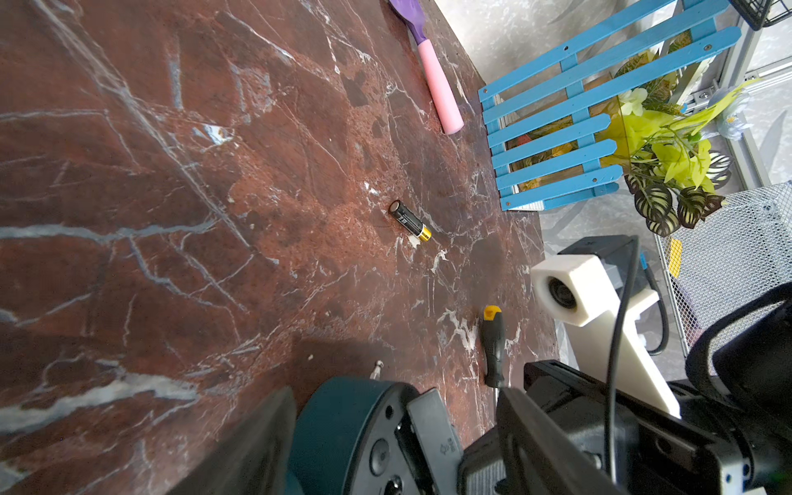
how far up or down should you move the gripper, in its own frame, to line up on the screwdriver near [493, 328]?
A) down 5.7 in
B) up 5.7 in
A
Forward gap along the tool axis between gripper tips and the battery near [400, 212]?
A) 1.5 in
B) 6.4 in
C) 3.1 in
B
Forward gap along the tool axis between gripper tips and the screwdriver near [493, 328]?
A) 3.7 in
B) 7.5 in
B
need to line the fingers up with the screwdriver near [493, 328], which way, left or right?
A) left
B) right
B
